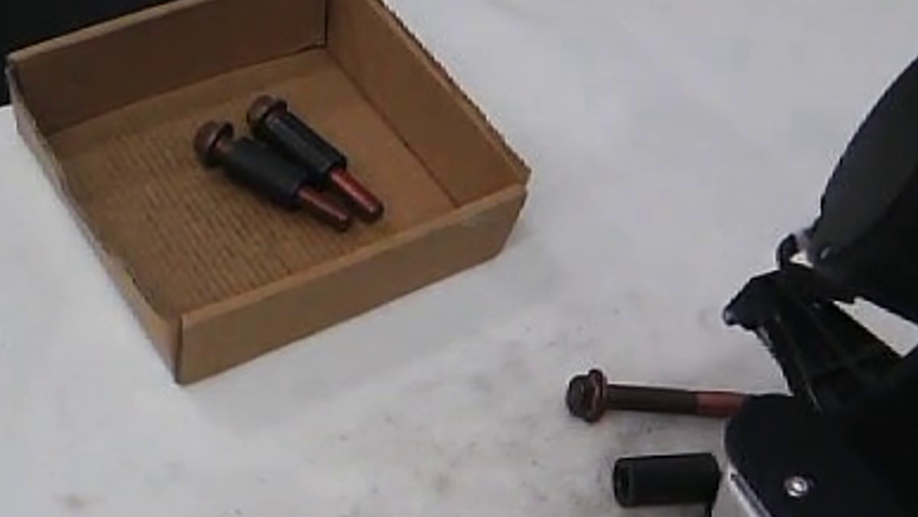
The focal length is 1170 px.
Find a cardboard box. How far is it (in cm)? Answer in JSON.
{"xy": [117, 157], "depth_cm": 49.8}
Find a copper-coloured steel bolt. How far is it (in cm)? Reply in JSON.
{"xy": [276, 122], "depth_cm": 48.9}
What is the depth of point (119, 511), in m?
0.405
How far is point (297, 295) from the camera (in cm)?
42.6
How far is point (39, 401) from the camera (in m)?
0.428
